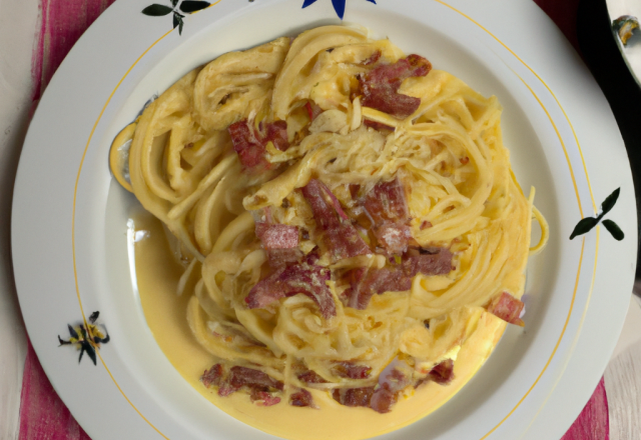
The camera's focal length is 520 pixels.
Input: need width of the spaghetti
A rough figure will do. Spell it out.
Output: seven inches
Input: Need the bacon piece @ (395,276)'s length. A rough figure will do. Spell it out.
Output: two inches
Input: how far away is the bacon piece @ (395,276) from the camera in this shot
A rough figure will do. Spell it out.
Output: eight inches
